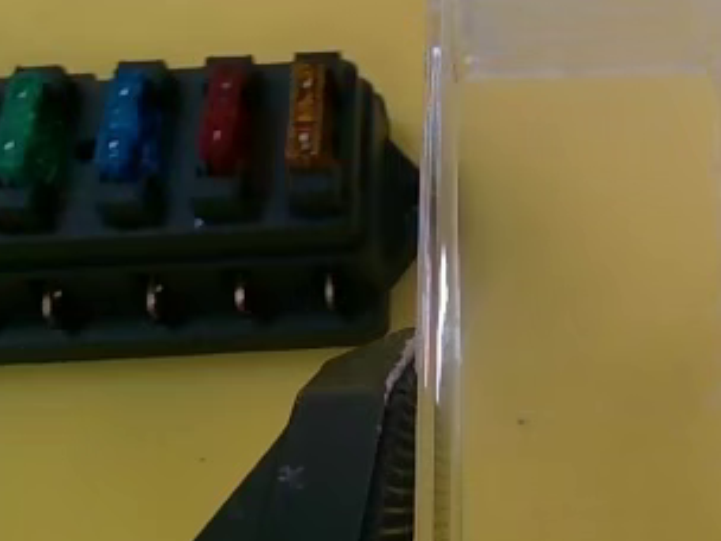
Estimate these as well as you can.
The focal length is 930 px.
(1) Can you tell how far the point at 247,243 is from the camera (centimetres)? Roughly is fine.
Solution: 16
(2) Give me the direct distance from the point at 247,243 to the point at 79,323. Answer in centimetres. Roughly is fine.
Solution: 4
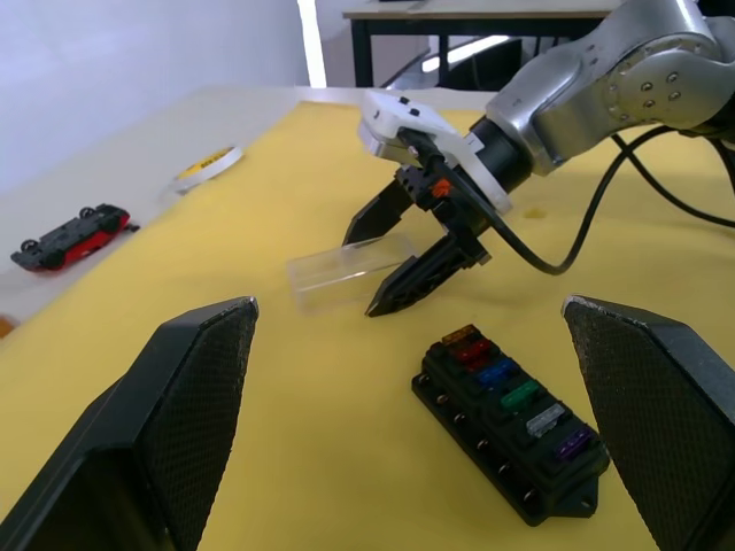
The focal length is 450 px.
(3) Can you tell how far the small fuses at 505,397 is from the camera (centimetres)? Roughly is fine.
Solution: 22
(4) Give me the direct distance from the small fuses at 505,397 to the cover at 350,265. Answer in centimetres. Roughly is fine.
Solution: 16
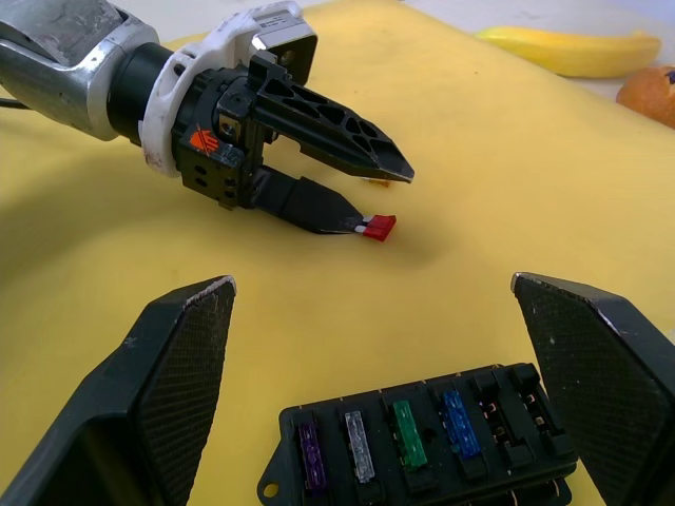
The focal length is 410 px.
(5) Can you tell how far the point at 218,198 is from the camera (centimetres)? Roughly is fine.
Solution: 22
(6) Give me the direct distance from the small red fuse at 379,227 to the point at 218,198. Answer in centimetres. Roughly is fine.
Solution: 9
